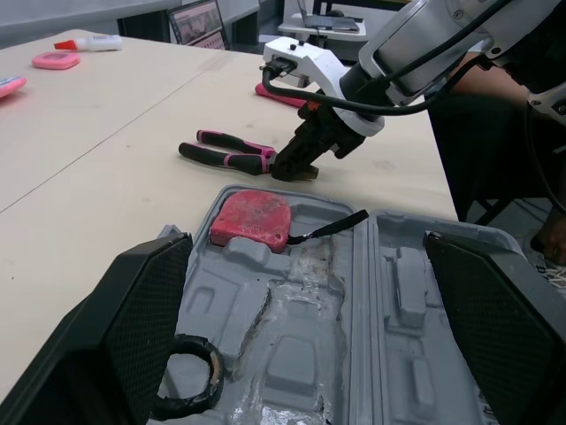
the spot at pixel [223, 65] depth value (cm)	67.7
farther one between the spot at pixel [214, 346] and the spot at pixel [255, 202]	spot at pixel [255, 202]
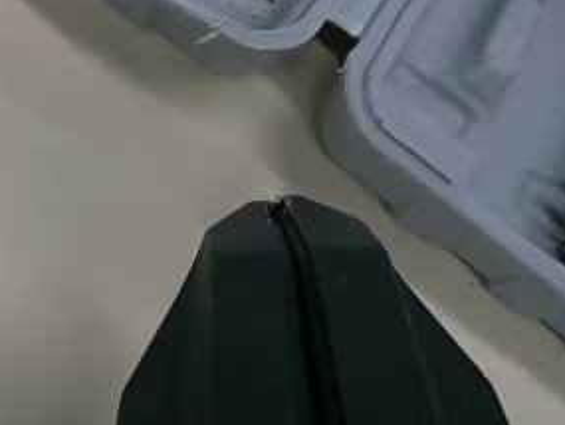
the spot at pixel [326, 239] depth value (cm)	7.9
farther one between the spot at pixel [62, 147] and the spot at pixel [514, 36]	spot at pixel [514, 36]
